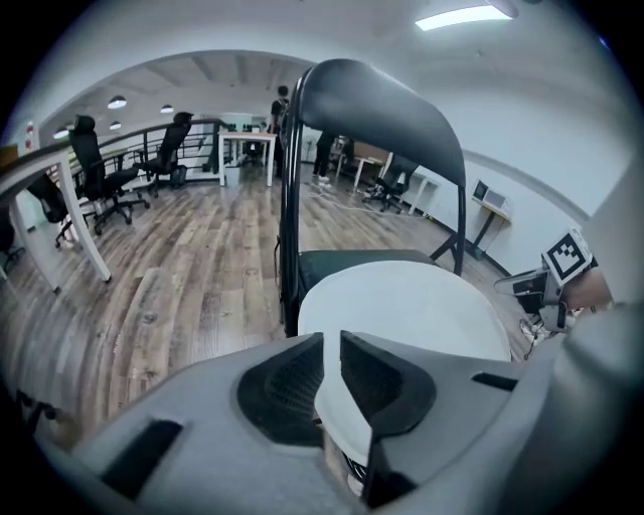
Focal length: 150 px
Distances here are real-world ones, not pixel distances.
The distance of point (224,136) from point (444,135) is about 234 cm.
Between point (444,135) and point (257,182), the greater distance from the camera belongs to point (257,182).
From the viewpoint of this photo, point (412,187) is 284 cm away.
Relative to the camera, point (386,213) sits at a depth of 212 cm.
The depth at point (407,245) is 139 cm.
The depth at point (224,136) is 141 cm.
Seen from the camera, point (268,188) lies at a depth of 194 cm.
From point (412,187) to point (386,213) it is 146 cm.
